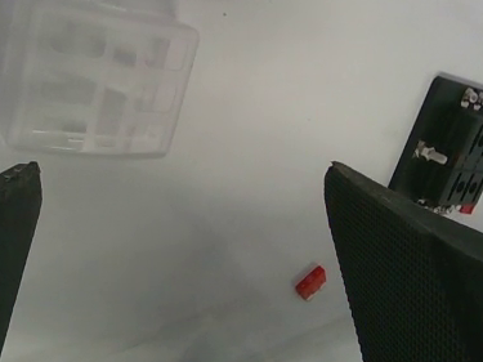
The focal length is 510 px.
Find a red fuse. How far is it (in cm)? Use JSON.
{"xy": [314, 280], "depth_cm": 28.7}
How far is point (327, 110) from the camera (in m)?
0.25
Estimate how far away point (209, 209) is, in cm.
23.0
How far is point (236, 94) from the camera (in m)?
0.21
